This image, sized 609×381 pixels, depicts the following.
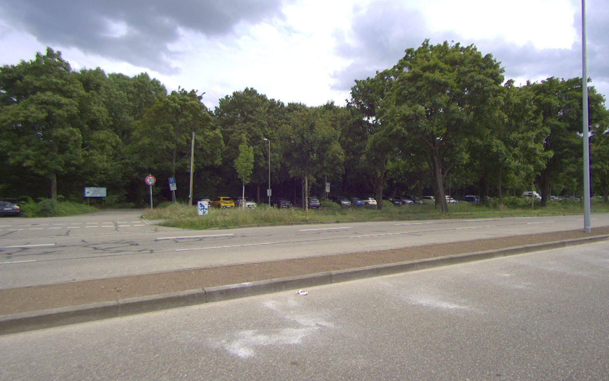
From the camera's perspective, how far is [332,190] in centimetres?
5357

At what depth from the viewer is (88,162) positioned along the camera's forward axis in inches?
1402

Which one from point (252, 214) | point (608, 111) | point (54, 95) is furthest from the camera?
point (608, 111)

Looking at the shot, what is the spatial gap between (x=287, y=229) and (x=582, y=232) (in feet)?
33.6

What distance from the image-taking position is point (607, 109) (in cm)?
3730

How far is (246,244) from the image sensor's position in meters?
9.60

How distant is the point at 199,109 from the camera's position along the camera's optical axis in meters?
36.6

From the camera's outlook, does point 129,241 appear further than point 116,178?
No

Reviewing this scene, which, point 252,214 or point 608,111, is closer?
point 252,214

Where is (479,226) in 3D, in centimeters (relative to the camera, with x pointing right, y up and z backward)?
(757, -150, -1476)

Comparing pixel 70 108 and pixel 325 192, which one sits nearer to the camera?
pixel 70 108

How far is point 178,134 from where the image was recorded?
34947 millimetres

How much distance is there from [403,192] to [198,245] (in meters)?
60.1

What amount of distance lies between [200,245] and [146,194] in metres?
55.0

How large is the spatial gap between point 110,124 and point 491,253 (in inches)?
1882

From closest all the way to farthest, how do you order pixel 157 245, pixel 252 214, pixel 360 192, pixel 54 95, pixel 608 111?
pixel 157 245
pixel 252 214
pixel 54 95
pixel 608 111
pixel 360 192

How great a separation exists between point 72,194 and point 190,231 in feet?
98.6

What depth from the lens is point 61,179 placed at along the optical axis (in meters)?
36.4

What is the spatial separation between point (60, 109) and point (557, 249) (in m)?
33.5

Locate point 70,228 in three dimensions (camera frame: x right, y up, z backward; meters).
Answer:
(-10.19, -1.60, -14.68)

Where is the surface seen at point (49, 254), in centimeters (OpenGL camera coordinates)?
(-606, -146, -801)

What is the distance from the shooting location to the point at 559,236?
1008 cm

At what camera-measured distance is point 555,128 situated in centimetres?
3710
